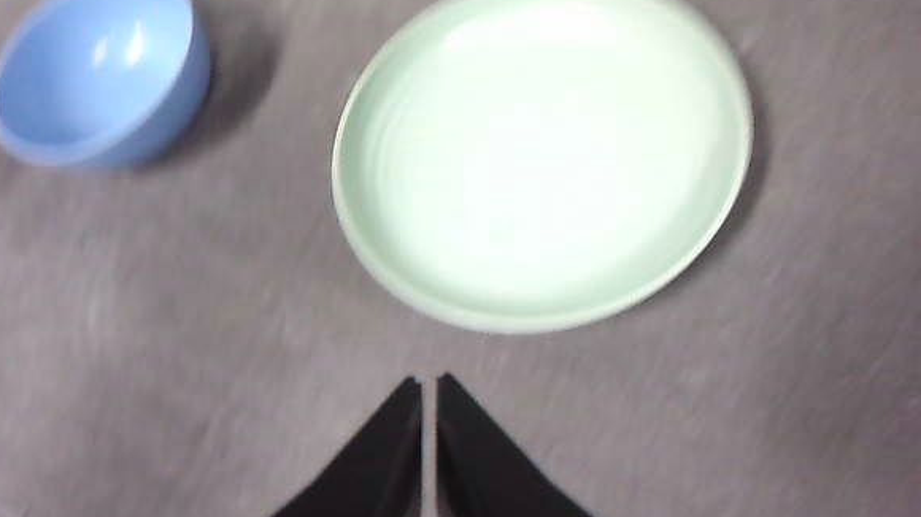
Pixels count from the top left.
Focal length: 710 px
Which way to the plate at [542, 146] from the tool tip, left or right?

right

Along the approach vector, what's the offset from the TCP to the plate at [542, 146]? [cm] Round it. Digits only.

26

How far are the tips of the gripper jaws from the bowl at [99, 67]? [cm] Round it. Digits only.

42

